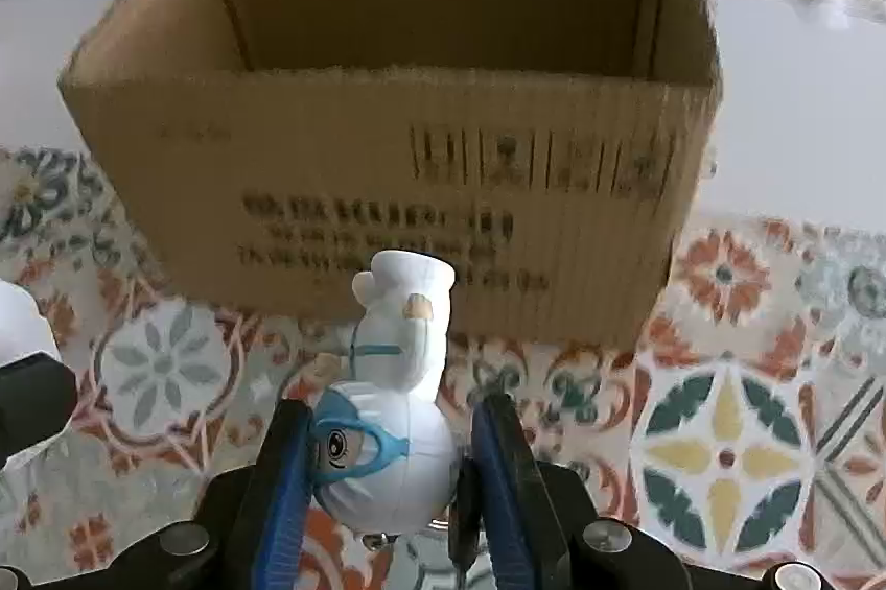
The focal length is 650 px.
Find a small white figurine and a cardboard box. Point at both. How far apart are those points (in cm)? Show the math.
Small white figurine: at (383, 464), depth ≈ 10.2 cm
Cardboard box: at (483, 81), depth ≈ 17.6 cm
Gap in the image plane ≈ 8.7 cm
Depth gap = 17.6 - 10.2 = 7.4 cm
Total distance = sqrt(gap in the image plane^2 + depth gap^2) = sqrt(8.7^2 + 7.4^2) = 11.4 cm
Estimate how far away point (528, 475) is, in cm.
9.2
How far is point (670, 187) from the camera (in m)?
0.19
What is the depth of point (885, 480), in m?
0.22
